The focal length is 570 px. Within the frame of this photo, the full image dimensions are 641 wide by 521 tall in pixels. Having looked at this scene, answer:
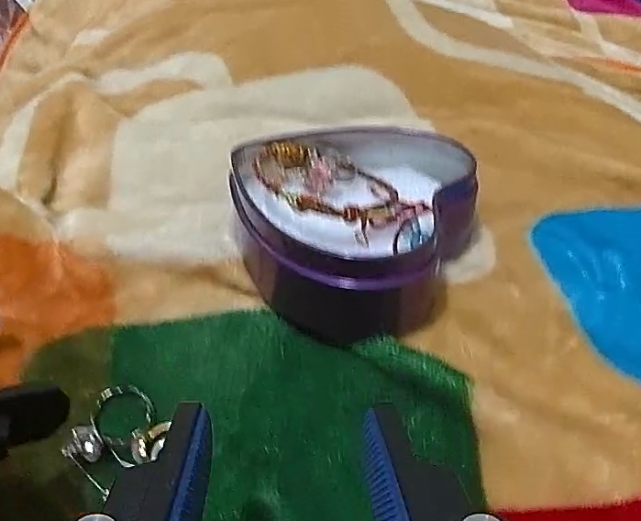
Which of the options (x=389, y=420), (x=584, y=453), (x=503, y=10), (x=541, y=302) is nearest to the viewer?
(x=389, y=420)

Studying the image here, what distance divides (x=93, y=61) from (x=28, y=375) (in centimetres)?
26.0

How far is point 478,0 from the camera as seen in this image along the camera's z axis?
1.920 feet

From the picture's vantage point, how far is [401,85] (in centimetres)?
30.9

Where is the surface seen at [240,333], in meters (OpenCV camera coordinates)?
(-0.028, 0.026, 0.200)

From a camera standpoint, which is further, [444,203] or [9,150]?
[9,150]

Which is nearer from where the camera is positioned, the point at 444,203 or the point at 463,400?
the point at 463,400

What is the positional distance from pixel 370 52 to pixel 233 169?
0.15 m

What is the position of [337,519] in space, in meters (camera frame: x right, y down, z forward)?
(0.006, 0.073, 0.148)

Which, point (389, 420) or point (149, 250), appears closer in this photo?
point (389, 420)

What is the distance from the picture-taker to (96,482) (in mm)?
155

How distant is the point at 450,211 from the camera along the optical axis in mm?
208

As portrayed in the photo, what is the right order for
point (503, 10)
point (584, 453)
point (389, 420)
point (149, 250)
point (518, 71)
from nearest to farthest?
point (389, 420) < point (584, 453) < point (149, 250) < point (518, 71) < point (503, 10)

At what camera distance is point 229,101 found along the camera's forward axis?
1.025 feet

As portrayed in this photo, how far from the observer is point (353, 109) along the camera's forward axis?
303 millimetres

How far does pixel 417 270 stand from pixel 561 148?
141 mm

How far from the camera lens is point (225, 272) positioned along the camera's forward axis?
0.719ft

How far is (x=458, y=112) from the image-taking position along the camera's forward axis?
0.987ft

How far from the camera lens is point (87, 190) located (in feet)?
0.88

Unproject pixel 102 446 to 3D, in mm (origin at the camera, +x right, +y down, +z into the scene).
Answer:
(-69, 59, 165)

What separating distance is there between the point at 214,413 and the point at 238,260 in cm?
6.7

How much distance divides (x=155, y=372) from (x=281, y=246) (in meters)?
0.06

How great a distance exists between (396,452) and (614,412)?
4.15 inches
